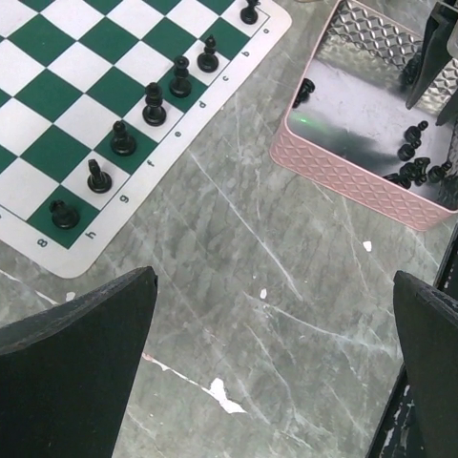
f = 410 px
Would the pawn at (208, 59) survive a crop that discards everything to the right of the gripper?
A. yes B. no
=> A. yes
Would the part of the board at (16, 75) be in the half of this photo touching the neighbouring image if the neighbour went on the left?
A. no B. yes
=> B. yes
